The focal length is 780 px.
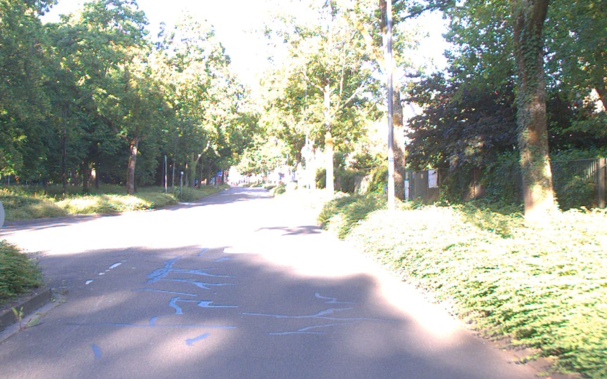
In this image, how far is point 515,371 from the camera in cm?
652

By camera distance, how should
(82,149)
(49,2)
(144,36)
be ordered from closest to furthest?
1. (49,2)
2. (144,36)
3. (82,149)

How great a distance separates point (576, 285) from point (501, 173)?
19.7 m

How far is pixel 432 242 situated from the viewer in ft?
36.2

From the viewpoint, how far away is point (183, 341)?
726 cm

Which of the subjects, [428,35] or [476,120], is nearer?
[476,120]

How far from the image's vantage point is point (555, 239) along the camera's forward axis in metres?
8.22

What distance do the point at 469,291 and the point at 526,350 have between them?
1892mm

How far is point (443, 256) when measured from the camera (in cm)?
1018

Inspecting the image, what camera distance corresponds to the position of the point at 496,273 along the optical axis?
27.1ft

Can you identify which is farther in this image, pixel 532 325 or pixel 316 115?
pixel 316 115

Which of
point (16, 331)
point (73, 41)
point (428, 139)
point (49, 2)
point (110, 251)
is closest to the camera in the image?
point (16, 331)

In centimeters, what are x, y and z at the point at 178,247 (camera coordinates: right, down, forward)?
(-271, 121, 1688)

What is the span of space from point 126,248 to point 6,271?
7.70 m

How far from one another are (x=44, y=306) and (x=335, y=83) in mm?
33372

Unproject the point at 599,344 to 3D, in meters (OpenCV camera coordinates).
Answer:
(2.08, 1.04, 5.69)

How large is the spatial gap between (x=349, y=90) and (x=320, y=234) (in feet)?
91.5

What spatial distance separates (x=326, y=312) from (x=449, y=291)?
1.85 meters

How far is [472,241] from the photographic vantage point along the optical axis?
10410 millimetres

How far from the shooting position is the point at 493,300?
8612 mm

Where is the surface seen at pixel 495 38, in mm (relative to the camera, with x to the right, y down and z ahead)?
(6069, -4572, 25187)

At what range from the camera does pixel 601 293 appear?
20.1 ft

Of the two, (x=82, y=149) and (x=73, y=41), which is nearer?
(x=73, y=41)
